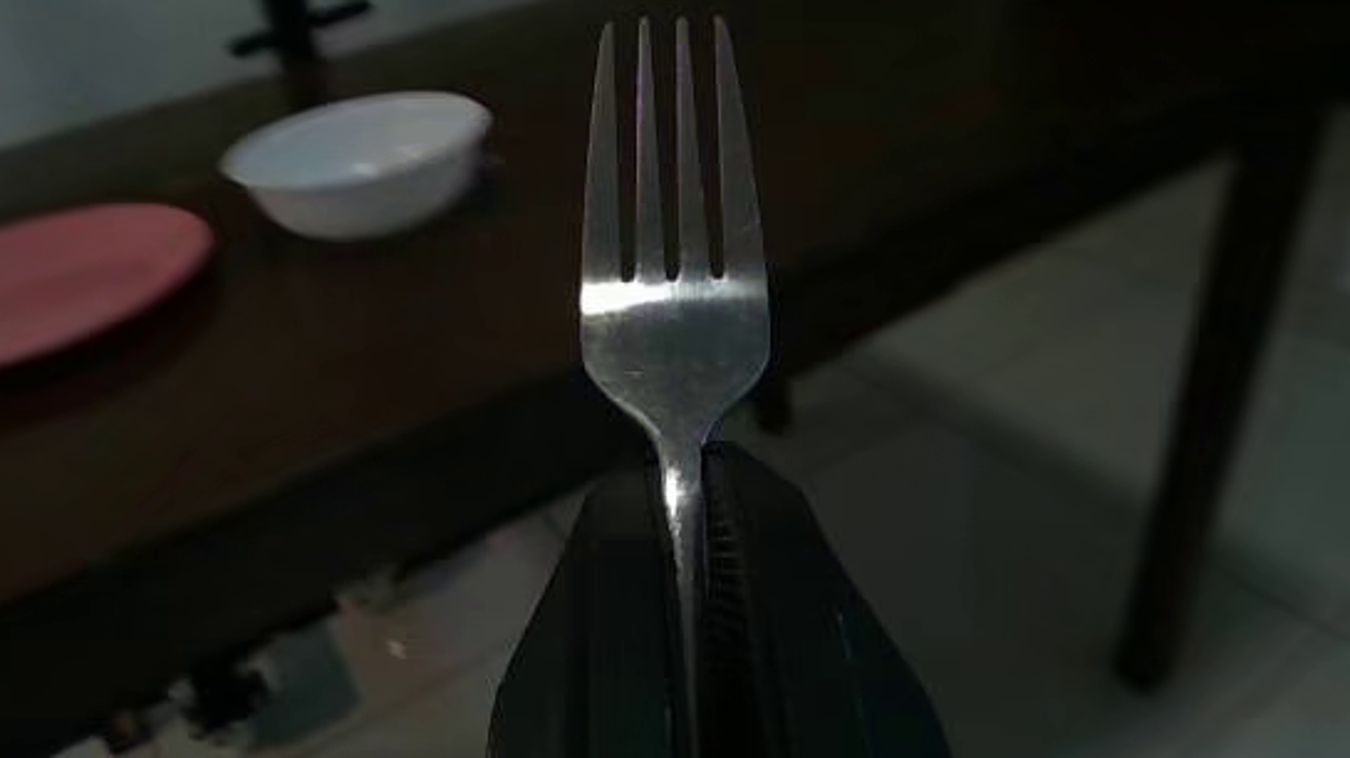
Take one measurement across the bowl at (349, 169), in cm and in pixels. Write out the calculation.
True size ≈ 12.7 cm
Edges: (241, 185), (478, 151)
Size in the image = √((478 − 241)² + (185 − 151)²) = 239 px
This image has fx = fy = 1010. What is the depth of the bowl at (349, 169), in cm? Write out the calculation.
Distance from the camera = focal length × true size / size in the image = 1010 × 12.7 / 239 = 53.7 cm
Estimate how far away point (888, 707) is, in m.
0.07
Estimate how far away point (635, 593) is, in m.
0.08
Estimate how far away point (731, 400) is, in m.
0.11
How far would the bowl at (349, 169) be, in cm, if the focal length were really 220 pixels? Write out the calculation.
Distance from the camera = focal length × true size / size in the image = 220 × 12.7 / 239 = 11.7 cm
